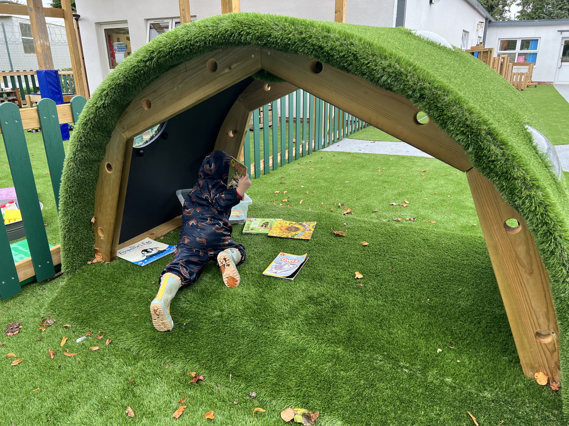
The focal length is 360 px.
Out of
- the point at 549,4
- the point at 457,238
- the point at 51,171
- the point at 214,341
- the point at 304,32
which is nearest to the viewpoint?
the point at 304,32

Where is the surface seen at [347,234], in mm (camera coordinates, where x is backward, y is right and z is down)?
(-3311, 578, 198)

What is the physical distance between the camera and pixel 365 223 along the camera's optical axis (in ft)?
11.6

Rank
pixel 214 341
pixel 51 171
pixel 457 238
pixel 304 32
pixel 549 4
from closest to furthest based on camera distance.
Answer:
1. pixel 304 32
2. pixel 214 341
3. pixel 51 171
4. pixel 457 238
5. pixel 549 4

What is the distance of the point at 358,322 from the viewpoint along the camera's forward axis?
7.01 ft

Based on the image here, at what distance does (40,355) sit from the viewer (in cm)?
193

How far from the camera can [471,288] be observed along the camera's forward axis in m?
2.46

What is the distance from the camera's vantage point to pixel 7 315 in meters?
2.26

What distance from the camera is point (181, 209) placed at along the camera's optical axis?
363 centimetres

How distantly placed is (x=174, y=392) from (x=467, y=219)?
316 cm

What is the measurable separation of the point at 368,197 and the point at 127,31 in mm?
10068

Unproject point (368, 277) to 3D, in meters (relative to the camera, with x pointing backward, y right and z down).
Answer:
(-2.61, 0.61, 0.47)

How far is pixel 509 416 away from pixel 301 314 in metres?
1.12

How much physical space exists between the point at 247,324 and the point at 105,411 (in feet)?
2.66

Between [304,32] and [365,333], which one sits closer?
[304,32]

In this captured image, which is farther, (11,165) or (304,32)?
(11,165)

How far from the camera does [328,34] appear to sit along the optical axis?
1.53 metres

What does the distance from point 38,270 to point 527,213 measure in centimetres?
300

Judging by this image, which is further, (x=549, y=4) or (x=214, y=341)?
(x=549, y=4)

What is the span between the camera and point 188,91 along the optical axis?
6.67ft

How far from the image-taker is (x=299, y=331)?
2.08 metres

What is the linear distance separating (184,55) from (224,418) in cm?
174

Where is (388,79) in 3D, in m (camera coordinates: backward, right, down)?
(-1.44, 0.42, -0.54)
